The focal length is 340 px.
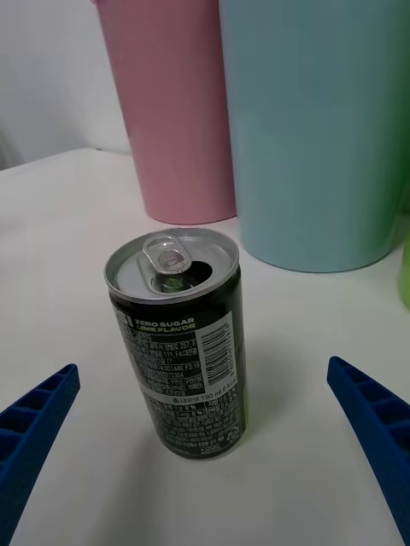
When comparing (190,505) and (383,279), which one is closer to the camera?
(190,505)

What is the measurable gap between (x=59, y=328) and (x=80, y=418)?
91 millimetres

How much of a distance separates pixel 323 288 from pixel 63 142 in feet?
2.822

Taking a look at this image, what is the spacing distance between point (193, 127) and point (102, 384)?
9.60 inches

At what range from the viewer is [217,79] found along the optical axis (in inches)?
11.80

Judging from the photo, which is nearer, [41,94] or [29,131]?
[41,94]

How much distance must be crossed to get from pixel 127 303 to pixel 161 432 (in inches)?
3.21

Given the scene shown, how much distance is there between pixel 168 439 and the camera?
16.3 cm

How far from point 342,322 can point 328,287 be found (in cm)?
4.1

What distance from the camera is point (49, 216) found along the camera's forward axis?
46.8 centimetres

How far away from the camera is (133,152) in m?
0.375

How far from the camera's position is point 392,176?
0.241 m

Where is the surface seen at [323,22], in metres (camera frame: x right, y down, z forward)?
(0.068, -0.141, 0.185)

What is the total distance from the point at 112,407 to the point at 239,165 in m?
0.206

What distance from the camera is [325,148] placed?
225mm

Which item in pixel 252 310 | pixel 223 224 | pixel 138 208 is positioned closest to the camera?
pixel 252 310

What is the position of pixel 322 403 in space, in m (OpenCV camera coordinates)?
(0.067, 0.071, 0.184)

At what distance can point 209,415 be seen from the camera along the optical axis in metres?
0.146

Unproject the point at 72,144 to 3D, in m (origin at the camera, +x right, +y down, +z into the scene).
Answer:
(-0.334, -0.339, 0.861)

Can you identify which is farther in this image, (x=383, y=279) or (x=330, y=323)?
(x=383, y=279)

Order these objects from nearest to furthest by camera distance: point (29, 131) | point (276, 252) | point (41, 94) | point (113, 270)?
1. point (113, 270)
2. point (276, 252)
3. point (41, 94)
4. point (29, 131)

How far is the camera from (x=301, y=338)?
8.92 inches

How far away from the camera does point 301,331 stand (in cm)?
23.1
